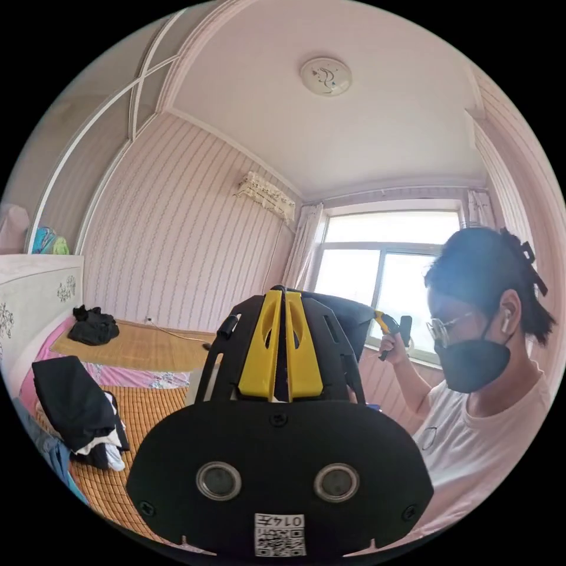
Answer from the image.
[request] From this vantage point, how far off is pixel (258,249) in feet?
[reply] 7.8
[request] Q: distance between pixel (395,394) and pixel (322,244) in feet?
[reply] 8.1
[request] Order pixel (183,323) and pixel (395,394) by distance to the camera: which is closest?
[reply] pixel (395,394)
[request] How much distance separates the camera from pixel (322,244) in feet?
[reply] 9.2
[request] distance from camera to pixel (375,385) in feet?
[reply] 5.2
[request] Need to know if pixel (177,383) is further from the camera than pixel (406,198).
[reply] no
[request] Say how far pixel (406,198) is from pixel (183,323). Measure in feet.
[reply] 10.9
